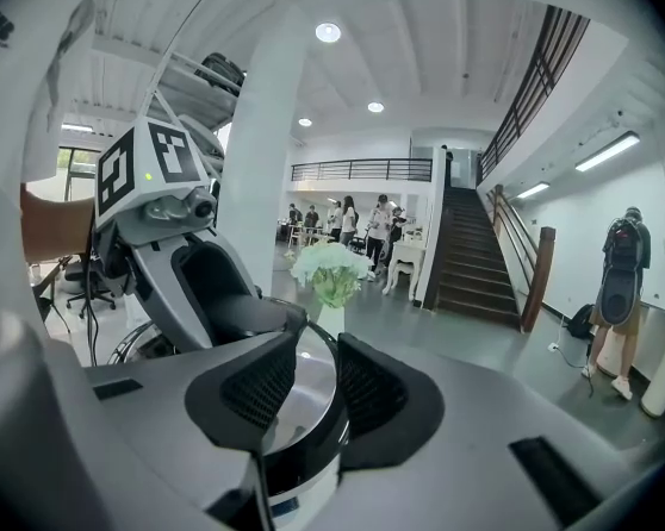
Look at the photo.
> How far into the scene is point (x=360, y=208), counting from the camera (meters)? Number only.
6.479
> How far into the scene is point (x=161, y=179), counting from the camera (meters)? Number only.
0.086
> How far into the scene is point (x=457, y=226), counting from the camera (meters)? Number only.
3.458
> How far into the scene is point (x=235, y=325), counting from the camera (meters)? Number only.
0.122
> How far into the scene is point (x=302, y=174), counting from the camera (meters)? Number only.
7.147
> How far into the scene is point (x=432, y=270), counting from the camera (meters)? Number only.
2.150
